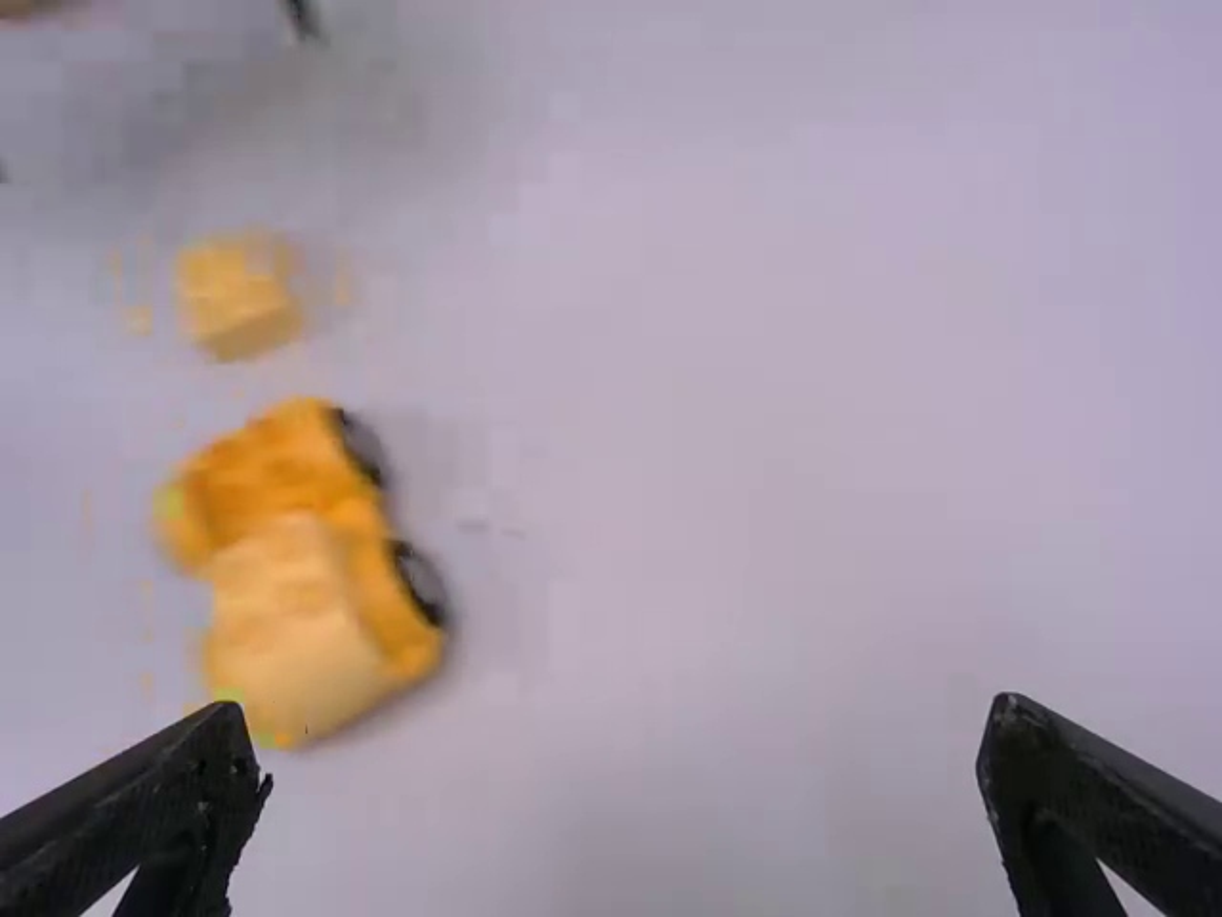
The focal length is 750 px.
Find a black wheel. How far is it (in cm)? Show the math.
Pixel: (417, 574)
Endpoints: (396, 541), (448, 619)
Size in pixels = sqrt((448 - 396)^2 + (619 - 541)^2) = 94 px
True size: about 2.7 cm
Distance = focal length * true size / size in pixels = 750 * 2.7 / 94 = 21.5 cm
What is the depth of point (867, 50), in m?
0.276
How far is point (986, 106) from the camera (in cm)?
26.0
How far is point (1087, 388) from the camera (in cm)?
21.8
